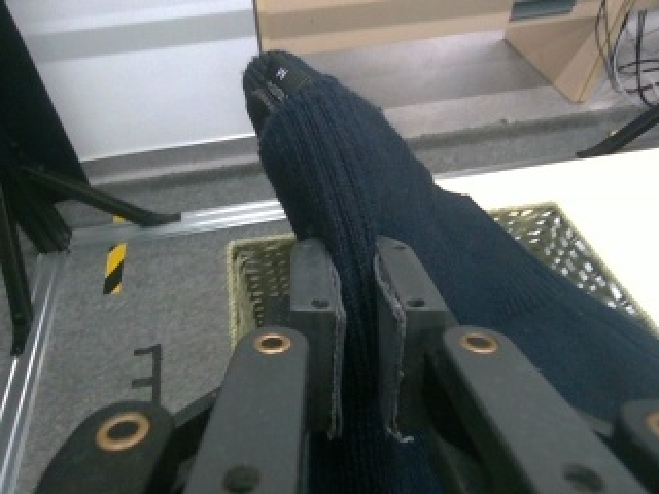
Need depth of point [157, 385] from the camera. Its depth is about 1008mm.
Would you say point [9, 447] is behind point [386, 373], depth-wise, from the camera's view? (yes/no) Yes
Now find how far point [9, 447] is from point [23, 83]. My estimate is 813mm.
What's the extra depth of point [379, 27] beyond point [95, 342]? It's 318mm deeper.
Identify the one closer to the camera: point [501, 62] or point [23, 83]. Point [23, 83] is nearer the lens.
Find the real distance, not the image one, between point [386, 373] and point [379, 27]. Best guess: 1490mm.
